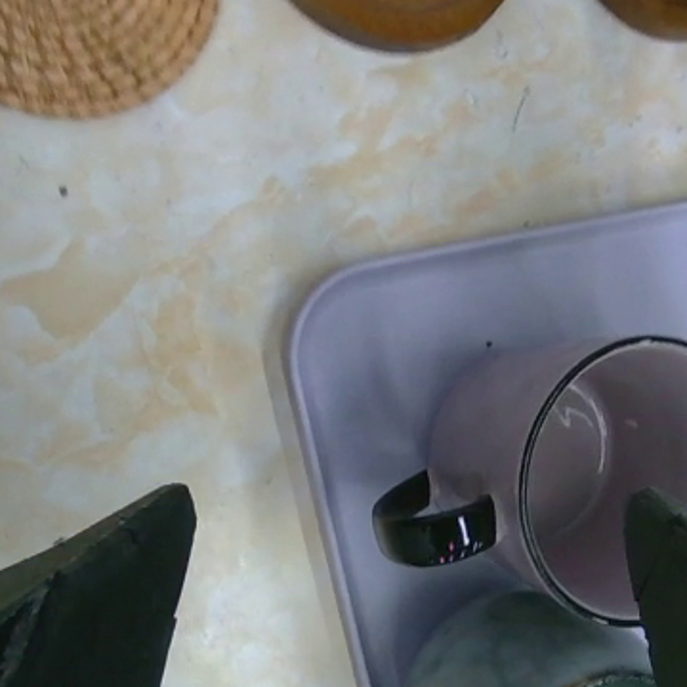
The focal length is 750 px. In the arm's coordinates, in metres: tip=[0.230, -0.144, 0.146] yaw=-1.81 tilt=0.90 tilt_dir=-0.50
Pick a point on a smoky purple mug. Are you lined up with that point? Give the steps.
Smoky purple mug: pixel (520, 453)
Going straight down, the gripper lands at: (304, 461)
Error right in the picture: about 0.048 m
Error up in the picture: about 0.007 m
Picture right, in the arm's axes = (cos(yaw), sin(yaw)) = (cos(-1.81), sin(-1.81)) = (-0.237, -0.972)
Picture up, in the arm's axes = (-sin(yaw), cos(yaw)) = (0.972, -0.237)
Move = error right * picture right + error up * picture up = 0.048 * (-0.237, -0.972) + 0.007 * (0.972, -0.237) = (-0.005, -0.048) m
Target = tip + move = (0.230, -0.144) + (-0.005, -0.048) = (0.225, -0.192) m
Distance to move = sqrt((-0.005)^2 + (-0.048)^2) = 0.048 m
Lined up (within 0.02 m)? 0.048 >= 0.02, so no
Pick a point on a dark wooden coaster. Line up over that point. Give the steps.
Dark wooden coaster: pixel (392, 0)
Going straight down, the gripper lands at: (304, 461)
Error right in the picture: about 0.031 m
Error up in the picture: about 0.166 m
Picture right, in the arm's axes = (cos(yaw), sin(yaw)) = (cos(-1.81), sin(-1.81)) = (-0.237, -0.972)
Picture up, in the arm's axes = (-sin(yaw), cos(yaw)) = (0.972, -0.237)
Move = error right * picture right + error up * picture up = 0.031 * (-0.237, -0.972) + 0.166 * (0.972, -0.237) = (0.154, -0.069) m
Target = tip + move = (0.230, -0.144) + (0.154, -0.069) = (0.384, -0.213) m
Distance to move = sqrt(0.154^2 + (-0.069)^2) = 0.169 m
Lined up before the move (within 0.02 m)? 0.169 >= 0.02, so no
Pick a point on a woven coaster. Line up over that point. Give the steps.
Woven coaster: pixel (54, 33)
Going straight down, the gripper lands at: (304, 461)
Error right in the picture: about -0.081 m
Error up in the picture: about 0.140 m
Picture right, in the arm's axes = (cos(yaw), sin(yaw)) = (cos(-1.81), sin(-1.81)) = (-0.237, -0.972)
Picture up, in the arm's axes = (-sin(yaw), cos(yaw)) = (0.972, -0.237)
Move = error right * picture right + error up * picture up = -0.081 * (-0.237, -0.972) + 0.140 * (0.972, -0.237) = (0.155, 0.046) m
Target = tip + move = (0.230, -0.144) + (0.155, 0.046) = (0.385, -0.098) m
Distance to move = sqrt(0.155^2 + 0.046^2) = 0.162 m
Lined up before the move (within 0.02 m)? 0.162 >= 0.02, so no
